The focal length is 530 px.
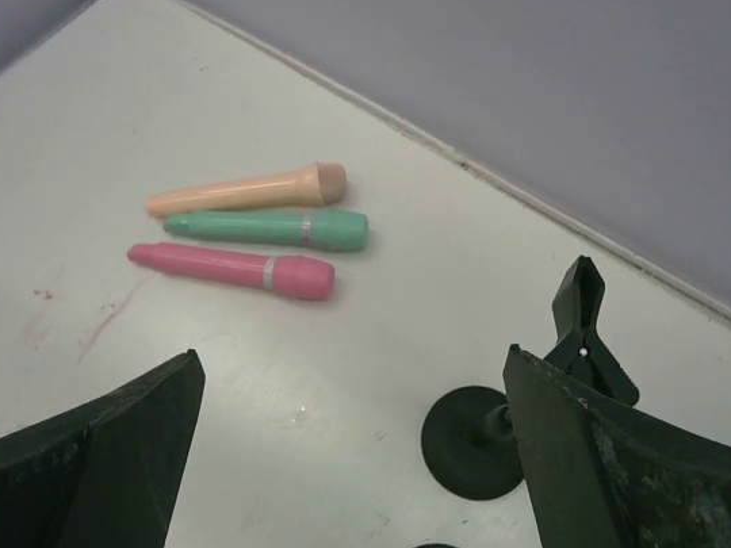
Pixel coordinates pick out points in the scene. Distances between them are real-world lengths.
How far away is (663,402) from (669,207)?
0.656ft

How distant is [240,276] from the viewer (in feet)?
1.89

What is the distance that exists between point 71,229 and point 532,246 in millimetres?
547

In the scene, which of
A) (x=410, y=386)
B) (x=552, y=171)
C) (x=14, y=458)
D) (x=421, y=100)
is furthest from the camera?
(x=421, y=100)

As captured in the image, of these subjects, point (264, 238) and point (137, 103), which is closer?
point (264, 238)

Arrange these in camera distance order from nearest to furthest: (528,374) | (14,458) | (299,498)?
(14,458) < (528,374) < (299,498)

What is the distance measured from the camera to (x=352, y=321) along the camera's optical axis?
581 mm

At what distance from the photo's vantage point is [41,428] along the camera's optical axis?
93 mm

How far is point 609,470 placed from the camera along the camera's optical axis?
8.2 cm

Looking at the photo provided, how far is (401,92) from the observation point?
66.3 centimetres

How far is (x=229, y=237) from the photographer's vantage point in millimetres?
610

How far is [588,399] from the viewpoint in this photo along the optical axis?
3.98 inches

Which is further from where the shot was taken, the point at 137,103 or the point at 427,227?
the point at 137,103

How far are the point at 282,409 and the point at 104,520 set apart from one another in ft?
1.51

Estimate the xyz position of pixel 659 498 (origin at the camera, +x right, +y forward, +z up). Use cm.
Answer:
(3.9, 6.8, -3.0)

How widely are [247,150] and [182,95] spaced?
0.13 m

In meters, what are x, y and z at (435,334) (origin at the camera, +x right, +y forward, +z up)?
(0.075, 0.572, -0.066)

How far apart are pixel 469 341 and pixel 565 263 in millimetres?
149

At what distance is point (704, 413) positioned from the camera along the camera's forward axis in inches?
20.80

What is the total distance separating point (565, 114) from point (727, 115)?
0.14 metres

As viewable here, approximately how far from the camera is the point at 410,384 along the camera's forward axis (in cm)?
55.0

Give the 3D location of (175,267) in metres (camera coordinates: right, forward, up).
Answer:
(-0.209, 0.589, 0.007)

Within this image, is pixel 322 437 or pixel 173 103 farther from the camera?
pixel 173 103
